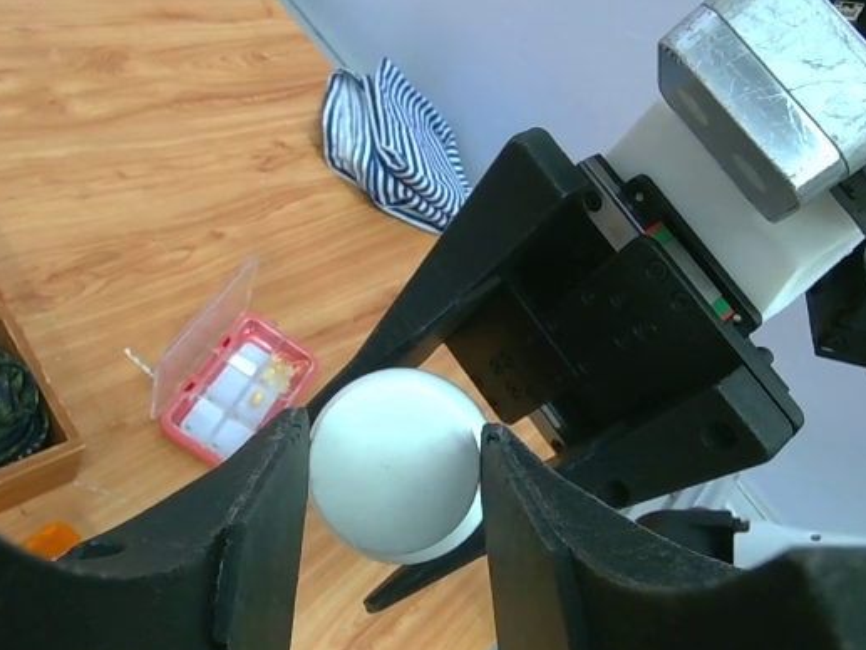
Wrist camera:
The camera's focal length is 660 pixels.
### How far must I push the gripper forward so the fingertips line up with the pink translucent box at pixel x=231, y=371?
20 centimeters more.

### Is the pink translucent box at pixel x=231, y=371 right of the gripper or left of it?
From what I can see, left.

